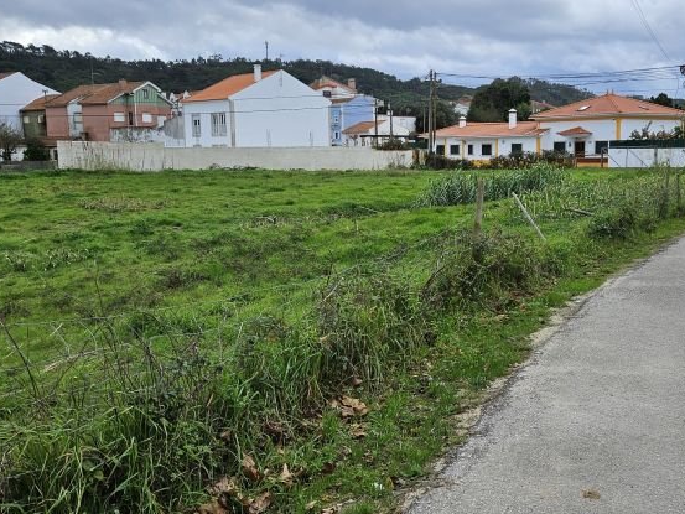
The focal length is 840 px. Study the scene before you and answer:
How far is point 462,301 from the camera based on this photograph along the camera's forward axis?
856cm

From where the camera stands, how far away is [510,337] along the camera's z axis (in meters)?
7.74

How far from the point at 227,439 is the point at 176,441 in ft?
1.28

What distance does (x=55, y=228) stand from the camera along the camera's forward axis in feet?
70.3

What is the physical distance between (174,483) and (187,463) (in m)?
0.15

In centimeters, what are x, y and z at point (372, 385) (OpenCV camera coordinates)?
(22, 95, 623)

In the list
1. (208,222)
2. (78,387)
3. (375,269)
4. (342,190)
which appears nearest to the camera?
(78,387)

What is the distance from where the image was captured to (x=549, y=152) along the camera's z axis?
52.6 metres

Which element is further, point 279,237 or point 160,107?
point 160,107

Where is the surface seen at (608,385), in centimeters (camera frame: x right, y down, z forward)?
(197, 96, 604)

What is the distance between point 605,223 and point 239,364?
982 cm

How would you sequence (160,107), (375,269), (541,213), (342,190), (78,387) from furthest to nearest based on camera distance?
(160,107), (342,190), (541,213), (375,269), (78,387)

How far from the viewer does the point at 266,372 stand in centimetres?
540

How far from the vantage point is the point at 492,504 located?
425 cm

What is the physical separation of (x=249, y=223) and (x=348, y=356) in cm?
1429

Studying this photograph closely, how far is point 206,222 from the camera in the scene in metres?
21.2

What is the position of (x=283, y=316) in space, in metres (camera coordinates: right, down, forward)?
(-0.45, 0.45, 6.50)

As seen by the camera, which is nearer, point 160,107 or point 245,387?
point 245,387

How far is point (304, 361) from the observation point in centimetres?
573

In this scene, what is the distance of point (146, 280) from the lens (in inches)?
551

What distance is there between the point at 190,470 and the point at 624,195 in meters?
12.9

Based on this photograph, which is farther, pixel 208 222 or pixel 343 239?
pixel 208 222

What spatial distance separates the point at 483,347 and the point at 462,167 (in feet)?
129
